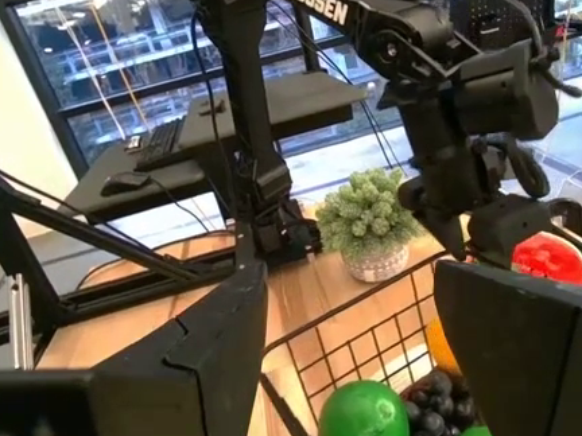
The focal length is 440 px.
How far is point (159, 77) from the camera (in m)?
3.424
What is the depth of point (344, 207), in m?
0.555
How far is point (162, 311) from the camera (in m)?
0.650
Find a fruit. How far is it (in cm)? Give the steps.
Location: (363, 416)
Edges: (321, 413), (406, 413)
Span in pixels = 406 - 321 = 85 px
True span ≈ 6.3 cm
Distance = focal length * true span / span in pixels = 440 * 6.3 / 85 = 32.6 cm
